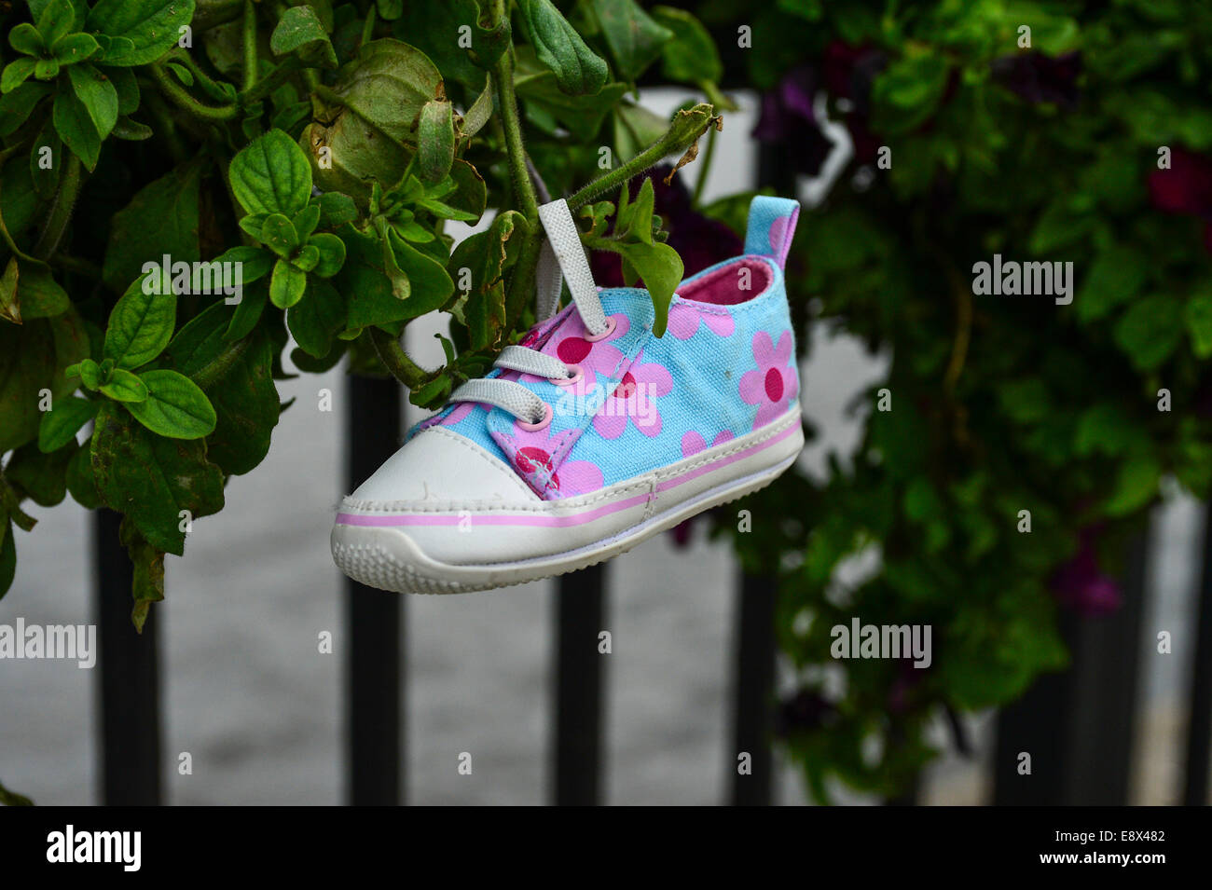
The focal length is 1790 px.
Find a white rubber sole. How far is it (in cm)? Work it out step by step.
Location: (436, 575)
Opposite edges: (350, 575), (792, 462)
Size in pixels = √((792 − 350)² + (575 − 462)²) = 456 px
Real size ≈ 10.5 cm
Distance from the camera = focal length × real size ÷ size in pixels = 1790 × 10.5 ÷ 456 = 41.2 cm
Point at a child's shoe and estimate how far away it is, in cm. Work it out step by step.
Location: (590, 427)
Opposite edges: (351, 575), (787, 307)
Size in pixels = √((787 − 351)² + (575 − 307)²) = 512 px
Real size ≈ 12.4 cm
Distance from the camera = focal length × real size ÷ size in pixels = 1790 × 12.4 ÷ 512 = 43.4 cm
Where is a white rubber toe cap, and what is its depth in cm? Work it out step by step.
Location: (444, 474)
Opposite edges: (366, 480), (538, 497)
Size in pixels = √((538 − 366)² + (497 − 480)²) = 173 px
Real size ≈ 4.0 cm
Distance from the camera = focal length × real size ÷ size in pixels = 1790 × 4.0 ÷ 173 = 41.4 cm
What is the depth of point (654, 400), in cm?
44.3
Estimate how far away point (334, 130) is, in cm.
42.6
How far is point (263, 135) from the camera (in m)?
0.421
